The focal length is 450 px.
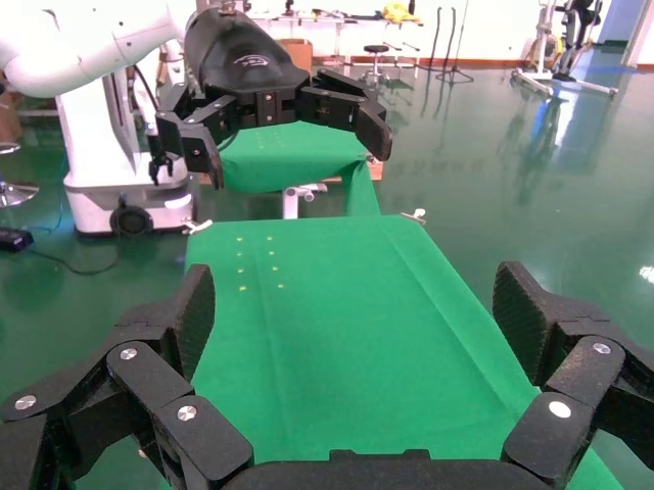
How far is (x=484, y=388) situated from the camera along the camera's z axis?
0.659 m

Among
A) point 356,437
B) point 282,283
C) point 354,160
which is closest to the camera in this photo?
point 356,437

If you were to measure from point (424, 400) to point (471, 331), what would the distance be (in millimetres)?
178

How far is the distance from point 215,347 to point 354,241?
1.346ft

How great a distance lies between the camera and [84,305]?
1570mm

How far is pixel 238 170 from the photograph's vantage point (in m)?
1.354

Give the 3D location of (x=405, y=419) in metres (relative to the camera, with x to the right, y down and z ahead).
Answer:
(0.109, 0.242, 0.614)

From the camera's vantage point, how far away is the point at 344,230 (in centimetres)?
103.6

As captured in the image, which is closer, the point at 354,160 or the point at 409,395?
the point at 409,395

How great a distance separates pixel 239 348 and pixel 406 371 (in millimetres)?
266

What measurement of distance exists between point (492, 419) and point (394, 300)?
272 millimetres

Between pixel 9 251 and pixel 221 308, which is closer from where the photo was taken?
pixel 221 308

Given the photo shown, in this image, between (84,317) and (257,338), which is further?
(84,317)

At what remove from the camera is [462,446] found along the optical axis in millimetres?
581

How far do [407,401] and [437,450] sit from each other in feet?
0.265

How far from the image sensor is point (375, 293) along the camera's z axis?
0.842 meters

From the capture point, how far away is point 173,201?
1.823 metres

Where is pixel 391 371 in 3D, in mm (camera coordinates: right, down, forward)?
(100, 194, 684)

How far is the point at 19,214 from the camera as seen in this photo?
2115mm

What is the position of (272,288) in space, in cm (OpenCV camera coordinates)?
(-10.3, 8.3, 84.6)

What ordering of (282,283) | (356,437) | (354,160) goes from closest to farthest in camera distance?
(356,437) < (282,283) < (354,160)

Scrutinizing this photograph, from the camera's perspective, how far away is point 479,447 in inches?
22.85
